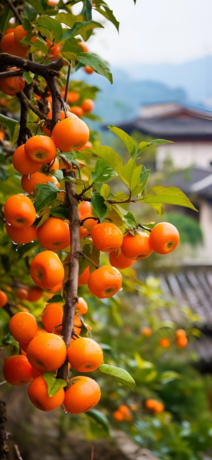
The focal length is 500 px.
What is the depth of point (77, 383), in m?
0.729
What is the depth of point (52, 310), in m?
0.787
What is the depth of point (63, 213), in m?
0.848
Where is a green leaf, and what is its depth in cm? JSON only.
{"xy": [167, 196], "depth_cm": 86.2}
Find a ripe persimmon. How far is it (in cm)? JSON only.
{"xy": [82, 395], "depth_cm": 71.6}
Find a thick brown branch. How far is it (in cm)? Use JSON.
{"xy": [72, 271], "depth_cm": 78.6}
